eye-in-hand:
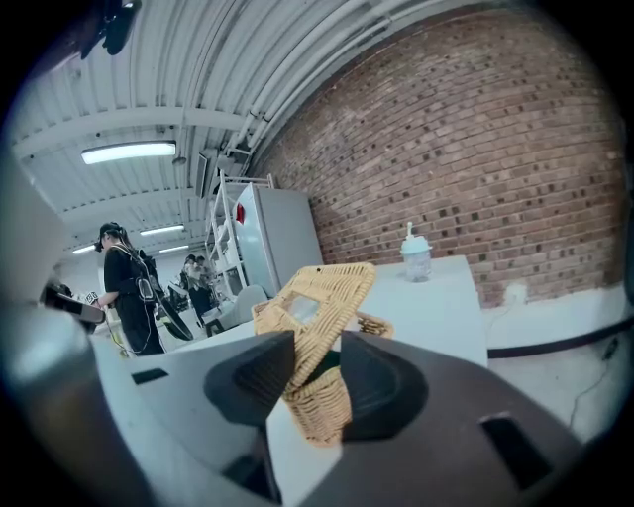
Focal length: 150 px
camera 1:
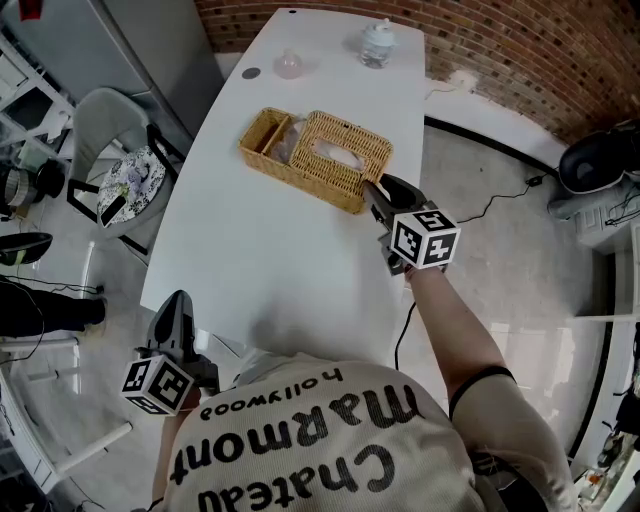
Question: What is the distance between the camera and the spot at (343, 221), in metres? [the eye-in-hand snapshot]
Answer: ~1.214 meters.

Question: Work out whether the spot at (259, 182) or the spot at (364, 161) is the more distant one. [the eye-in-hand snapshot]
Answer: The spot at (259, 182).

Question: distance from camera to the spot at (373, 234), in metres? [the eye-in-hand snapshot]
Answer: ~1.054 meters.

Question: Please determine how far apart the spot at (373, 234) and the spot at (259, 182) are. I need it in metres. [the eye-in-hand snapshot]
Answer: ~1.479 meters.

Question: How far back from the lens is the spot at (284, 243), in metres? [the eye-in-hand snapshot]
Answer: ~1.099 meters.

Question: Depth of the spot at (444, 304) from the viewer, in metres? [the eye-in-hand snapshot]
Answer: ~0.284 meters.

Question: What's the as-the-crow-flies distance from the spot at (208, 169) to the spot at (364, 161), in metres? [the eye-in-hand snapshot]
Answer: ~2.374 meters.

